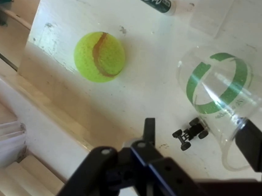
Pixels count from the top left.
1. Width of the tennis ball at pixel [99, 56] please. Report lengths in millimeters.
61 mm.
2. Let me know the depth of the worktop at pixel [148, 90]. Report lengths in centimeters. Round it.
30 cm.
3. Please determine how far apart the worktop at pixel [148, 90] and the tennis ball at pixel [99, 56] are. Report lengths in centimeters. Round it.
8 cm.
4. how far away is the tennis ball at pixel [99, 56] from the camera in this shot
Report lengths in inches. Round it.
10 in.
